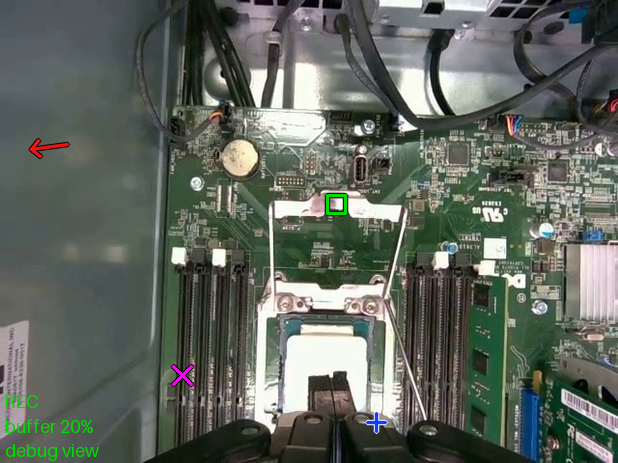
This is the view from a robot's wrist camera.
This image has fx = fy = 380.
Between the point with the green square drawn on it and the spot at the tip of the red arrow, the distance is 10.9 centimetres.
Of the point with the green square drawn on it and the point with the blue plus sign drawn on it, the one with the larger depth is the point with the green square drawn on it.
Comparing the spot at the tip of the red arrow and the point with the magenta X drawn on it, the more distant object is the point with the magenta X drawn on it.
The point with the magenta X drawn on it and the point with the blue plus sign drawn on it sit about 13.6 centimetres from each other.
